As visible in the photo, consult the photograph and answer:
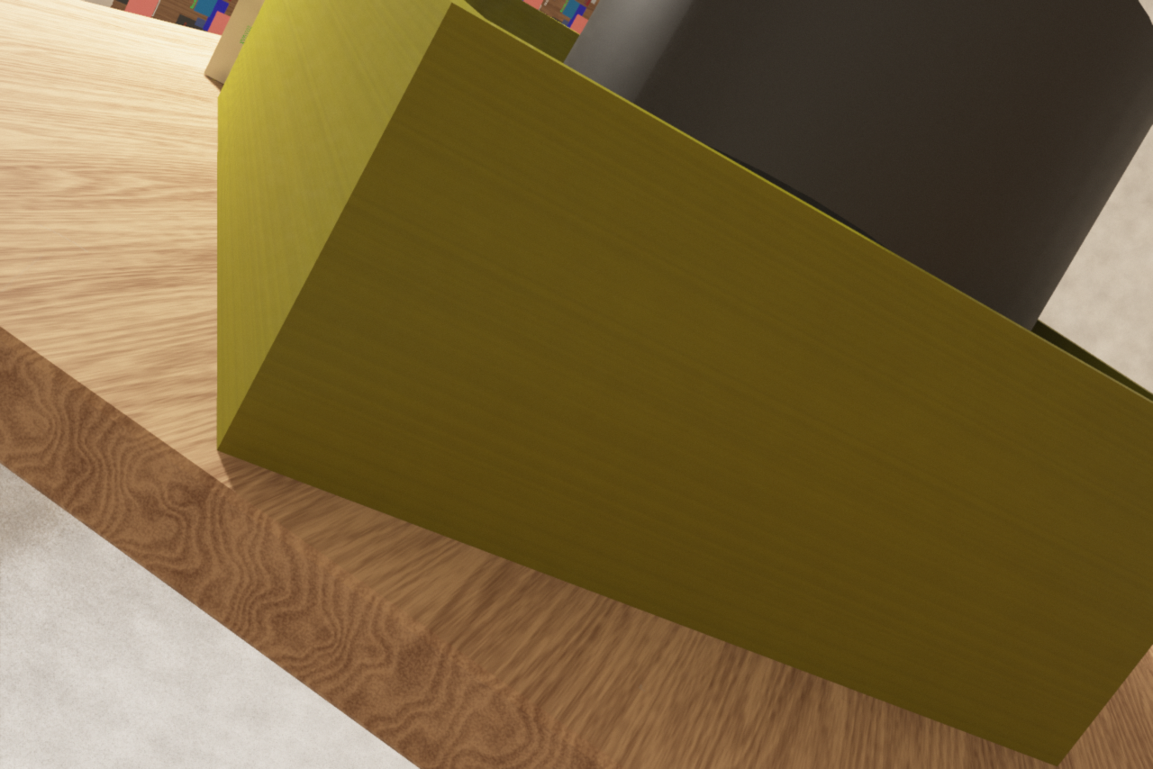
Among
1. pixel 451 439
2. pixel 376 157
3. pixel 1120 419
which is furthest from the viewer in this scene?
pixel 1120 419

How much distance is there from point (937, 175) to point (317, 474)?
202mm

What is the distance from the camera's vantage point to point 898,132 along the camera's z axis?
380 mm

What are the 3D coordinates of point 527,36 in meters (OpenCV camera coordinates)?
(-0.026, -0.184, 0.677)

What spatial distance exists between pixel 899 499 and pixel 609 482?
89 mm

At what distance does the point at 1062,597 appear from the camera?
40.1 centimetres

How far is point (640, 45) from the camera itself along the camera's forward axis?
409 millimetres

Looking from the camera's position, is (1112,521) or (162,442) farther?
(1112,521)

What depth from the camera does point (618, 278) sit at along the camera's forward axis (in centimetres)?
31.8

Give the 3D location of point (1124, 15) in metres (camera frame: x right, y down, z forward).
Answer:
(0.172, -0.116, 0.402)

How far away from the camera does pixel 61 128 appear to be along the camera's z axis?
0.474 metres

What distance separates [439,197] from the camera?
298 millimetres

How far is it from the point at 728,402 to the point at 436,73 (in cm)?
11.7

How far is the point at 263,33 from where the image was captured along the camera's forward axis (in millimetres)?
591

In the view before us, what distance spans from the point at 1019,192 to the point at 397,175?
0.205 metres

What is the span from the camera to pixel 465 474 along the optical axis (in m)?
0.330

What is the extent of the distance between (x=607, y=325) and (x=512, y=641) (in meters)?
0.081

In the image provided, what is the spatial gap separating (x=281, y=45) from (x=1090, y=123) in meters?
0.306

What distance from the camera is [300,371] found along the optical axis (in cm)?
30.8

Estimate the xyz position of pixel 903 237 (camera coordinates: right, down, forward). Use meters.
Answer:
(0.097, -0.044, 0.381)

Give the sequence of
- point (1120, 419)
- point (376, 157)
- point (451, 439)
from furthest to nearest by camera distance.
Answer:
point (1120, 419) > point (451, 439) > point (376, 157)

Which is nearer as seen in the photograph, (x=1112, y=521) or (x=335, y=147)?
(x=335, y=147)
